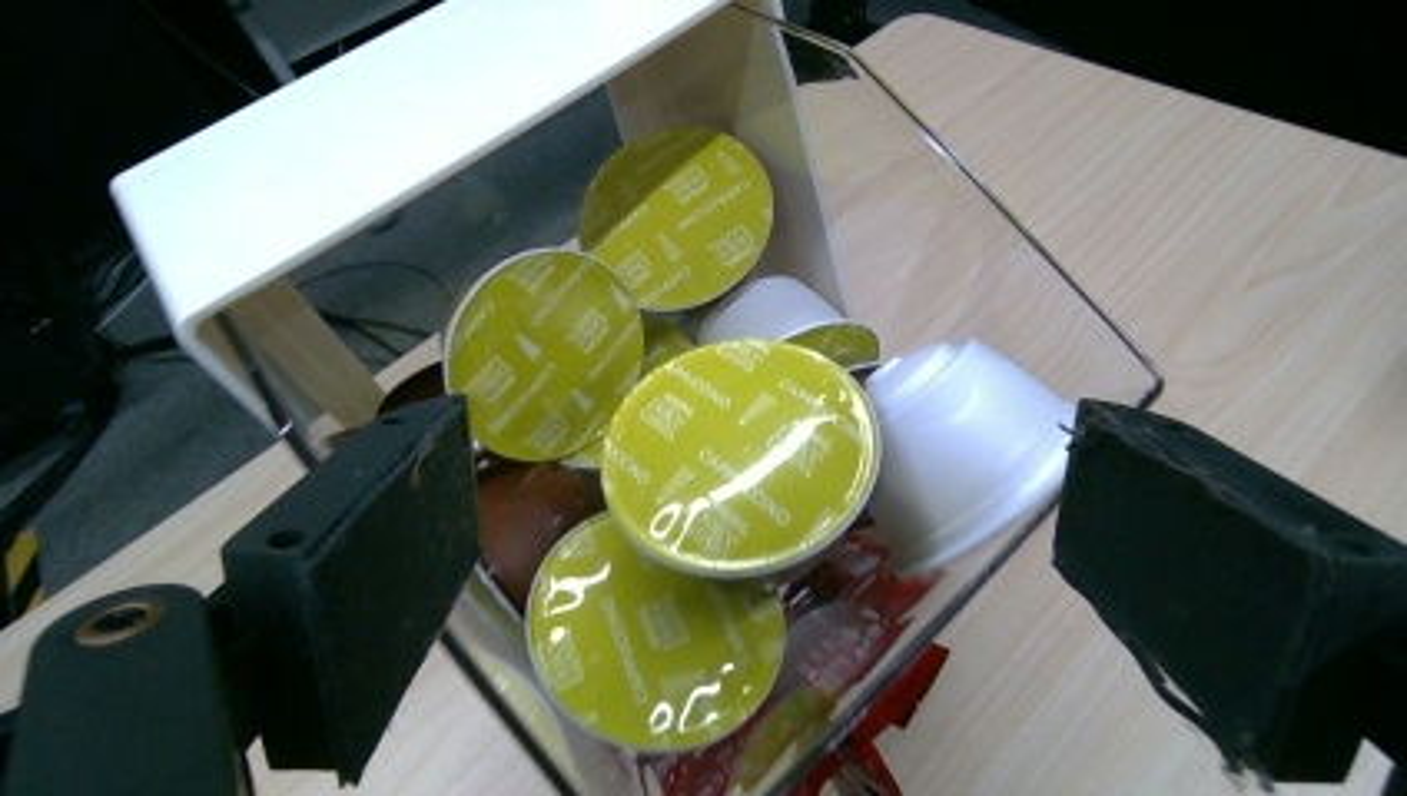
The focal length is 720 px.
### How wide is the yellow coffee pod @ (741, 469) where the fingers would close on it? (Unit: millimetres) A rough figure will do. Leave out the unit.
51

